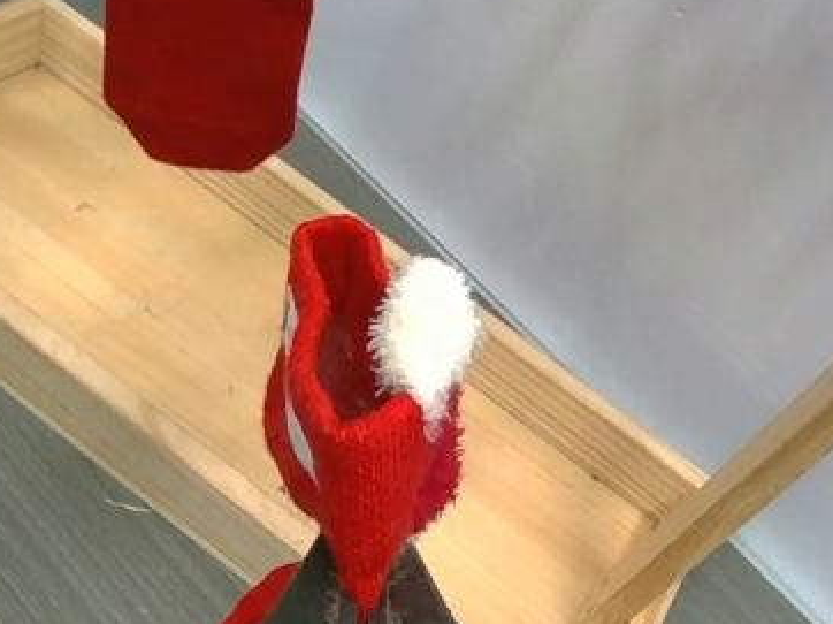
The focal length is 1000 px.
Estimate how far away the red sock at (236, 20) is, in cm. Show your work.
Physical size ≈ 7.2 cm
Endpoints: (110, 19), (310, 22)
Size in pixels = √((310 - 110)² + (22 - 19)²) = 200 px
Distance from the camera = focal length · physical size / size in pixels = 1000 · 7.2 / 200 = 36.0 cm
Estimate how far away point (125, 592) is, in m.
0.502
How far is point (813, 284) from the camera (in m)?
0.603
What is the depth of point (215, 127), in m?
0.390
